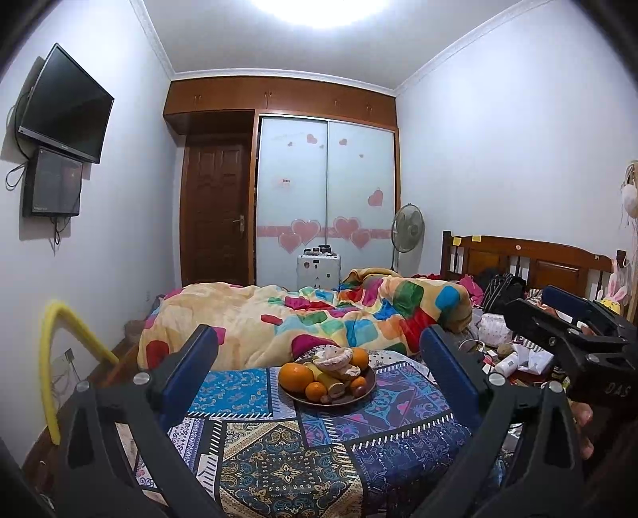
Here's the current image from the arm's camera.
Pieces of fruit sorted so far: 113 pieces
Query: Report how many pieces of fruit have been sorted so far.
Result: 113 pieces
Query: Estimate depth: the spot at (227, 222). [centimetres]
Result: 272 cm
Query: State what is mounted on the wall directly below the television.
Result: a smaller dark box
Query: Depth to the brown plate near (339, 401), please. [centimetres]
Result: 38 cm
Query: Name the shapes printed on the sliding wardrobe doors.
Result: pink hearts
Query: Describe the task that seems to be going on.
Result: possibly handling fruit with two grippers
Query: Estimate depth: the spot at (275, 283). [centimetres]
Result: 233 cm
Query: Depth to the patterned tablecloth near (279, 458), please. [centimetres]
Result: 25 cm
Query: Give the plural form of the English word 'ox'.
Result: oxen
